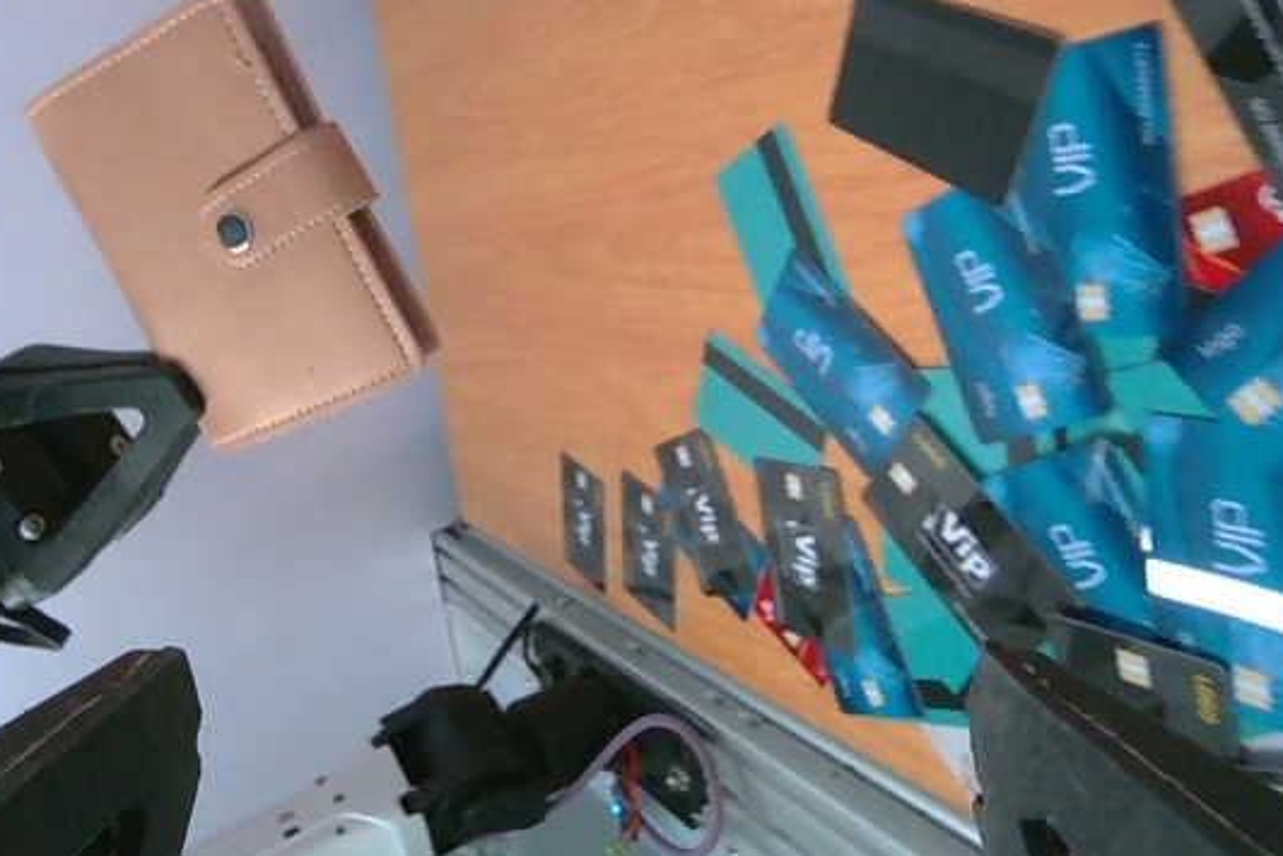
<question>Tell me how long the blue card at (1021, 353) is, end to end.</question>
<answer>8.2 cm</answer>
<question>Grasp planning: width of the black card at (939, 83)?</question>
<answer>5.2 cm</answer>
